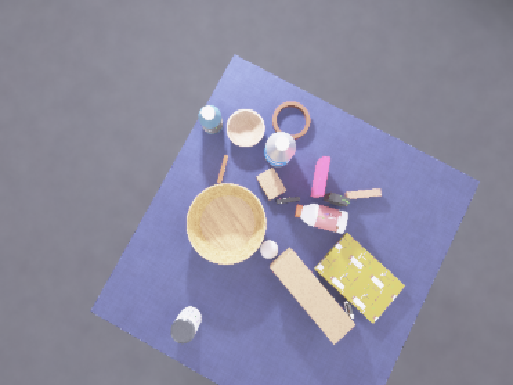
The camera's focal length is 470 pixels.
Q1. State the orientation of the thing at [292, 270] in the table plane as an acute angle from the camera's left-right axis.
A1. 50°.

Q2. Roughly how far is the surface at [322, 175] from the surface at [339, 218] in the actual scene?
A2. 12.3 cm.

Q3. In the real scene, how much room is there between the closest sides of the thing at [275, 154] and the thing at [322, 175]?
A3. 6.6 cm.

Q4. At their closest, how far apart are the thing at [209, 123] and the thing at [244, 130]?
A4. 1.3 cm.

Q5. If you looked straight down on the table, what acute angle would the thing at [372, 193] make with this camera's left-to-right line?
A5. 6°.

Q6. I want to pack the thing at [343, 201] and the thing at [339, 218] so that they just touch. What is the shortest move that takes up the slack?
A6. 1.1 cm.

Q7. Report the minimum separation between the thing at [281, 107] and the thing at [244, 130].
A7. 2.8 cm.

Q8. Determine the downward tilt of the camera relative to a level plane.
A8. 87°.

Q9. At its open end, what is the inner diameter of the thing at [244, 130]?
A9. 8.5 cm.

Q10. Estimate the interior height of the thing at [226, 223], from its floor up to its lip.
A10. 7.7 cm.

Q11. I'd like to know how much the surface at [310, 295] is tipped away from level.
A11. 0°.

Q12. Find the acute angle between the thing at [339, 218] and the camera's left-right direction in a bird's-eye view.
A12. 14°.

